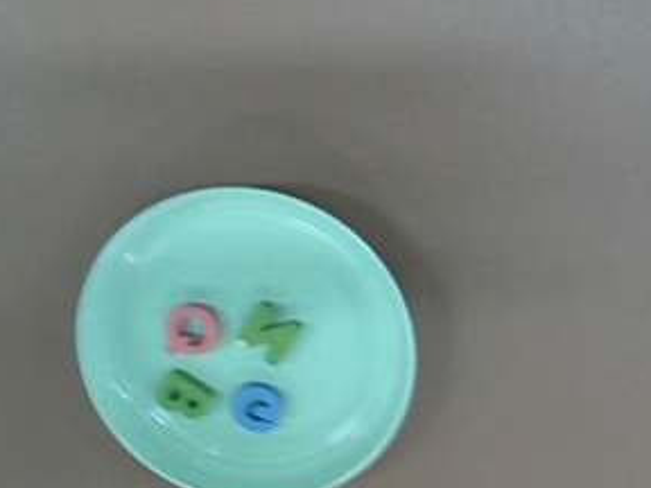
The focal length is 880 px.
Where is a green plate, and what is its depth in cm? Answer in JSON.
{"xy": [245, 333], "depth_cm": 52.6}
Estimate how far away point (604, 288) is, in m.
0.51
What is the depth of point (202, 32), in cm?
48.0
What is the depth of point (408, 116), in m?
0.49
